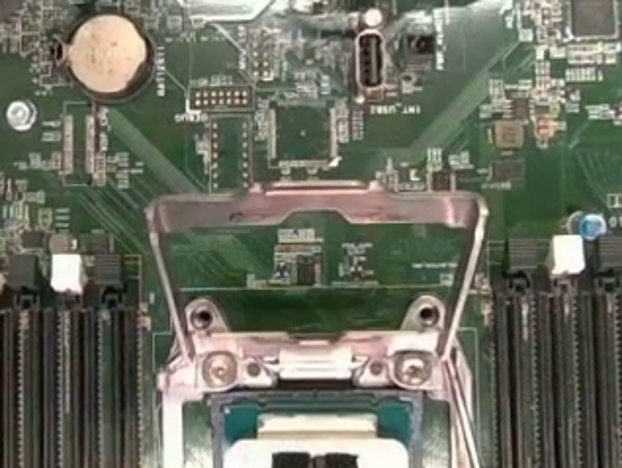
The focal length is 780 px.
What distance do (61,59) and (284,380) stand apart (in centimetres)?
9.6

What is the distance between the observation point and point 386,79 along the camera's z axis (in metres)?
0.195

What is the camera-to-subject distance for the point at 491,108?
196mm

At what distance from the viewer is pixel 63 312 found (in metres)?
0.189

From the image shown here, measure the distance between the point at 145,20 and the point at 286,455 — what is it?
0.366 feet

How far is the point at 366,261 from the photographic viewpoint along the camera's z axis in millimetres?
195

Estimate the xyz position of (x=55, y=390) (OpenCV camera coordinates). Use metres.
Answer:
(-0.063, 0.039, 0.192)

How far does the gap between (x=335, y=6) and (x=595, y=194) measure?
8.0 cm

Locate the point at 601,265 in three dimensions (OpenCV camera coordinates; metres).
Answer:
(0.066, 0.007, 0.180)

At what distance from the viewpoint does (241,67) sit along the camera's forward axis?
19.5 centimetres

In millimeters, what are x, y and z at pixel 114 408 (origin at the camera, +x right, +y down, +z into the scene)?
(-49, 43, 192)

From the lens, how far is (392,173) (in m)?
0.195

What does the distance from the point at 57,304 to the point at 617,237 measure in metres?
0.132

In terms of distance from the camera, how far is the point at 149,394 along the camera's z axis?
0.632 ft

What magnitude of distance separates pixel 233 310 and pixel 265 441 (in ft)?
0.107

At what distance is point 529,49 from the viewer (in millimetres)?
196

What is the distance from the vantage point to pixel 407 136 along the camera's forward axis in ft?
0.641

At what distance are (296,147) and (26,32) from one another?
0.251 ft
